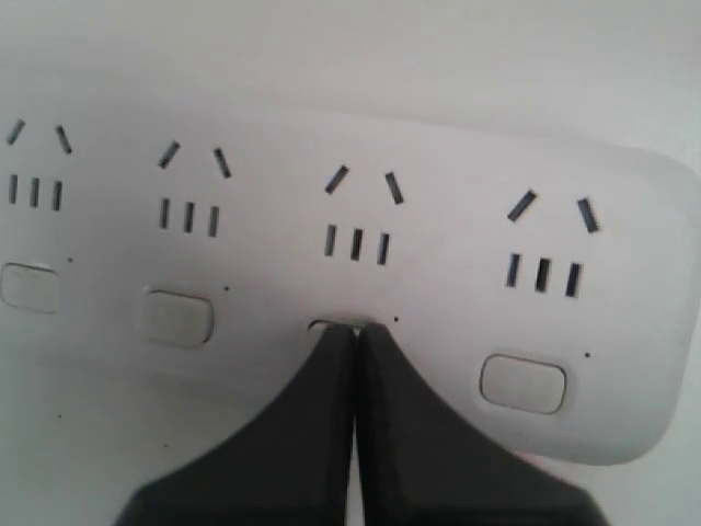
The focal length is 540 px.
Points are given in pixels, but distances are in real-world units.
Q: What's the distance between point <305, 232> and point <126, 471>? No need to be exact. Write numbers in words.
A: ten centimetres
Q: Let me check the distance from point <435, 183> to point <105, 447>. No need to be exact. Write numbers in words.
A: thirteen centimetres
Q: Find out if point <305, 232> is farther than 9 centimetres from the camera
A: yes
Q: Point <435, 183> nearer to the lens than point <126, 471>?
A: yes
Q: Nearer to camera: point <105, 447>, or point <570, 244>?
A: point <570, 244>
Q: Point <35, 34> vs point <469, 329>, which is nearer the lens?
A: point <469, 329>
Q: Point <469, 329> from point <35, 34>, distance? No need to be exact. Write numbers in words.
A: fourteen centimetres
